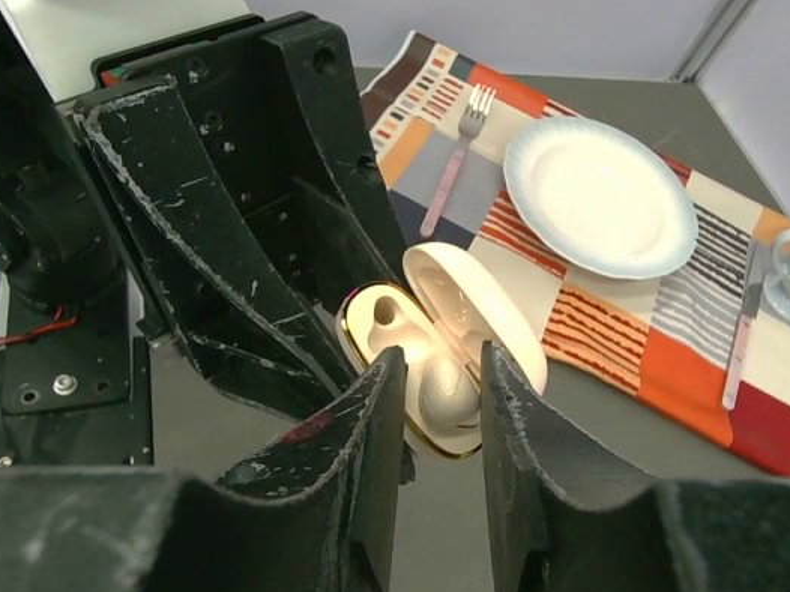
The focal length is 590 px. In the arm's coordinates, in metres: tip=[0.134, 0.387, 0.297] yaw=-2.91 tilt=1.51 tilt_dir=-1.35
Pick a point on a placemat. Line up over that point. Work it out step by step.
Placemat: pixel (654, 338)
Spot straight below the gripper: (438, 367)
Gap right in the picture ≈ 0.279 m
Gap up in the picture ≈ 0.207 m
Picture right, in the arm's axes = (cos(yaw), sin(yaw)) = (cos(-2.91), sin(-2.91)) = (-0.973, -0.230)
Picture up, in the arm's axes = (-sin(yaw), cos(yaw)) = (0.230, -0.973)
Move = gap right × picture right + gap up × picture up = 0.279 × (-0.973, -0.230) + 0.207 × (0.230, -0.973) = (-0.224, -0.266) m
Goal = tip + move = (0.134, 0.387) + (-0.224, -0.266) = (-0.090, 0.121) m
Distance to move = √((-0.224)² + (-0.266)²) = 0.348 m
Already lined up (within 0.02 m)? 0.348 ≥ 0.02, so no
